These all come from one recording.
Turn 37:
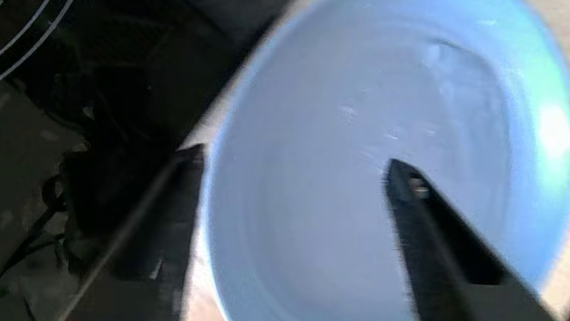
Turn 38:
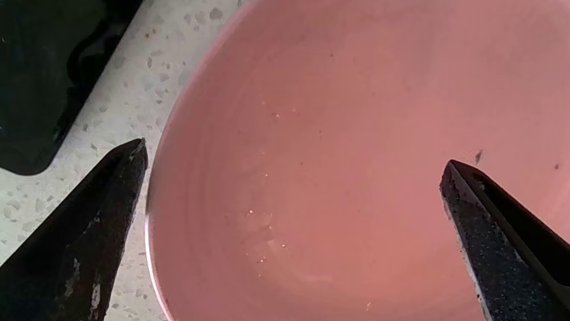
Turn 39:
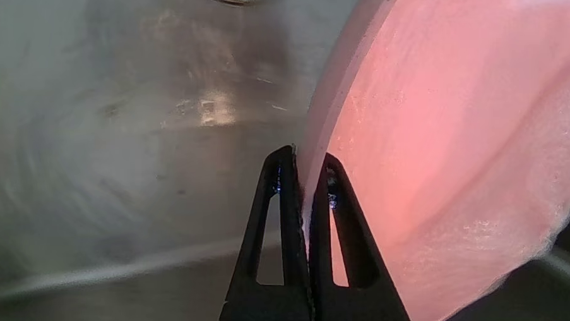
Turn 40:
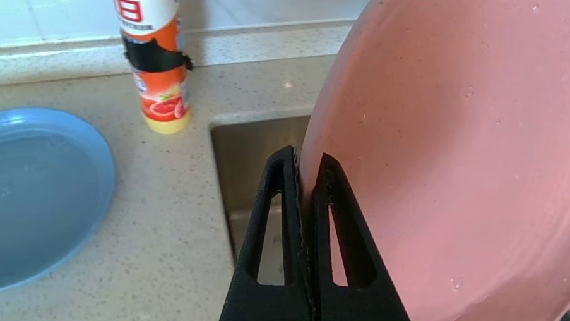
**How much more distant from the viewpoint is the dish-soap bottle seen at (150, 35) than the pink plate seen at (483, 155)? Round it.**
0.19 metres

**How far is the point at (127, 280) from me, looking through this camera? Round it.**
0.36 metres

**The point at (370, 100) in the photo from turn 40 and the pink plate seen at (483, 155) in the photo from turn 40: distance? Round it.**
0.08 metres

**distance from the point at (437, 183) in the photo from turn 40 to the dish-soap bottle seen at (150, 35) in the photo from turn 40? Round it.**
0.30 metres

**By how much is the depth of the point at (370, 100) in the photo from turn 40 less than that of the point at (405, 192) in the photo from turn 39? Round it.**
0.03 metres

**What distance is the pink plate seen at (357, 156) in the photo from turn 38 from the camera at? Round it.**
0.15 metres

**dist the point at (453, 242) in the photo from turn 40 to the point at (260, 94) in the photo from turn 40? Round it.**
0.40 metres

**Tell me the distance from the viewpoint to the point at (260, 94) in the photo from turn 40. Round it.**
0.56 metres

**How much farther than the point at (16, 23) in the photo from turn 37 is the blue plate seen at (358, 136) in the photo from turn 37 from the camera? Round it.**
0.05 metres

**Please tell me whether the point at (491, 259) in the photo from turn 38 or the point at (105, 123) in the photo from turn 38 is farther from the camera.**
the point at (105, 123) in the photo from turn 38

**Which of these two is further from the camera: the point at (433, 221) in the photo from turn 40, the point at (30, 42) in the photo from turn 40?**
the point at (30, 42) in the photo from turn 40

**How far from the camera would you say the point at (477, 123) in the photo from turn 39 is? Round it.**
0.18 metres

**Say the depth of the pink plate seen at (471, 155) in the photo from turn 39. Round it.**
0.19 metres

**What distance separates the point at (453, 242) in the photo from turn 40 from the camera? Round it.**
0.19 metres

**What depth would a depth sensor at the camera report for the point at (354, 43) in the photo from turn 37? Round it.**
0.20 metres

